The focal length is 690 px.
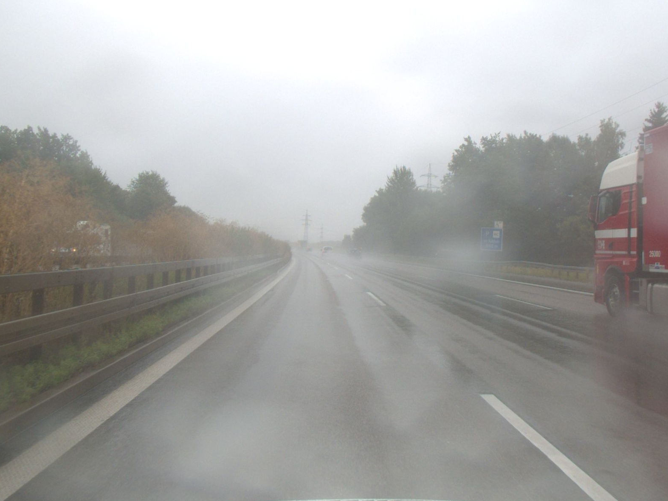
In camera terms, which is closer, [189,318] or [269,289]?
[189,318]

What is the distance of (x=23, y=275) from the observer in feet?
28.8

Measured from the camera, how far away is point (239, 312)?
53.9 feet

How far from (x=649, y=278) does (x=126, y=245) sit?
11515mm

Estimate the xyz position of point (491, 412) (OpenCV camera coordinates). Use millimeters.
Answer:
(1492, 1465, 6493)

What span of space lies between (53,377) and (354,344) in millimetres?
5246

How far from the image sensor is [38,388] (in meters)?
6.37

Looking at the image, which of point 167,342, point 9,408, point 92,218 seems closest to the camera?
point 9,408

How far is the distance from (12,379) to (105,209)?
17.0 ft

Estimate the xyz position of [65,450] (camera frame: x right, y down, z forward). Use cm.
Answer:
(-203, 144, 521)

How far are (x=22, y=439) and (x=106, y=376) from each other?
2.25 metres

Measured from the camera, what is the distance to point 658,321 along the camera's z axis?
13.2 meters

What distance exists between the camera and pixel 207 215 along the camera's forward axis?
23717 mm

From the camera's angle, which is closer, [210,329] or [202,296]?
[210,329]

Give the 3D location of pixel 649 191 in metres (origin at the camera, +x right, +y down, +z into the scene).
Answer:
(6.93, -1.23, 14.99)

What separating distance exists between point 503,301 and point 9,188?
57.9m

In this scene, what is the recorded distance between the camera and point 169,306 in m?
13.9

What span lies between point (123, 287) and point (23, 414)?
7.91 metres

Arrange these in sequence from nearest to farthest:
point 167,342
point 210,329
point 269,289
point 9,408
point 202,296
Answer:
point 9,408 → point 167,342 → point 210,329 → point 202,296 → point 269,289

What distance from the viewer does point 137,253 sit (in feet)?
51.0

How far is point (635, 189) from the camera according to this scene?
51.2 ft

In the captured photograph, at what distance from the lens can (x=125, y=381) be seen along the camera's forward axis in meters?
7.86

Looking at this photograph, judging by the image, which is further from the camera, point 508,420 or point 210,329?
point 210,329
